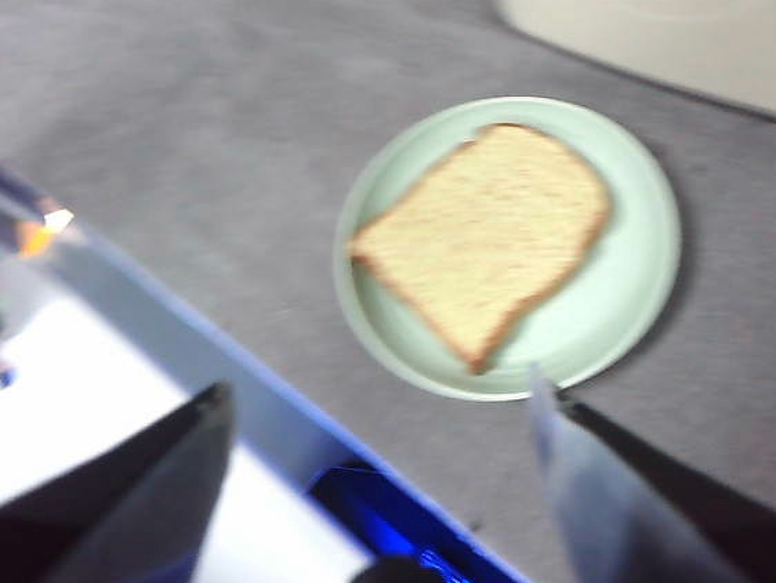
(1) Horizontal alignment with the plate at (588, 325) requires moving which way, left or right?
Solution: right
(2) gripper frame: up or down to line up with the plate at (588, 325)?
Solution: down
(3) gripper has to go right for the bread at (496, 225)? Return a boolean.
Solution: true
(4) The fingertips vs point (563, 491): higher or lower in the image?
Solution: higher
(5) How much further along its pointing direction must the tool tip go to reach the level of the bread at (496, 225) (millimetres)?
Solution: 246 mm
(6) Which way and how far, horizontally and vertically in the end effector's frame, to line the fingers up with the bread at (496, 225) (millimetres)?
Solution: right 67 mm, down 35 mm
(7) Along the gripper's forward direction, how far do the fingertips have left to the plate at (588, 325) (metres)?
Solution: 0.202 m
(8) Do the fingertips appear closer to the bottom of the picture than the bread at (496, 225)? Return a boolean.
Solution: true
